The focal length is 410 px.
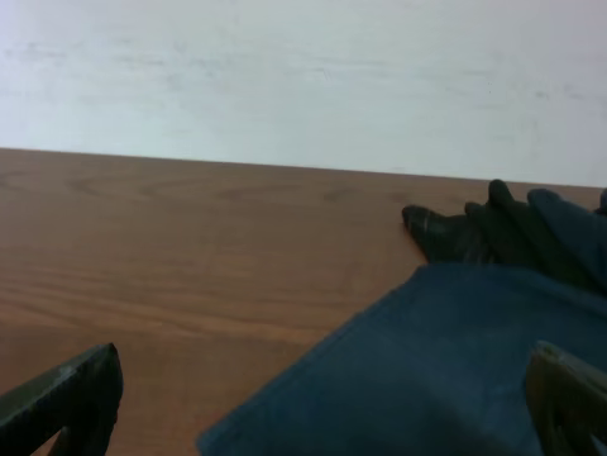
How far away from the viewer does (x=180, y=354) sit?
0.308 m

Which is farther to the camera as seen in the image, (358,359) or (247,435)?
(358,359)

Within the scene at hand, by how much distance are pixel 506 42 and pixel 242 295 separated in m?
0.444

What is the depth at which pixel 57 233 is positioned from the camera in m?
0.438

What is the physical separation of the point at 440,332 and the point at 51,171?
21.23 inches

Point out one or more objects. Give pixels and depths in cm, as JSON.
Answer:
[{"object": "white wall", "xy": [299, 76], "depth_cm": 54.0}]

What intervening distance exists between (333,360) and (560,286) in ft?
0.633

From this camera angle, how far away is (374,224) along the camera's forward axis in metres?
0.474

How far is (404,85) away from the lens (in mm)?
534

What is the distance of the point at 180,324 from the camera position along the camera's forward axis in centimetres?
33.3

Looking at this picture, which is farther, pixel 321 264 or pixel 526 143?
pixel 526 143

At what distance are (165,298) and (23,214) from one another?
0.235 meters

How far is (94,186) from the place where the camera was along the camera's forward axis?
1.743 ft

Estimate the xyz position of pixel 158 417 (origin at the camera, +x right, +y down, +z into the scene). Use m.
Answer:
(-0.092, 0.121, 0.264)

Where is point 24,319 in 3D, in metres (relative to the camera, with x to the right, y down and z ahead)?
(-0.221, 0.073, 0.332)

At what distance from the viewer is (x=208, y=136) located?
593 mm

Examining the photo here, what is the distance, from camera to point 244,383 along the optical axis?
288 mm

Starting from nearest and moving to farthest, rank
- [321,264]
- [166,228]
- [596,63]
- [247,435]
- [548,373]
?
[548,373], [247,435], [321,264], [166,228], [596,63]
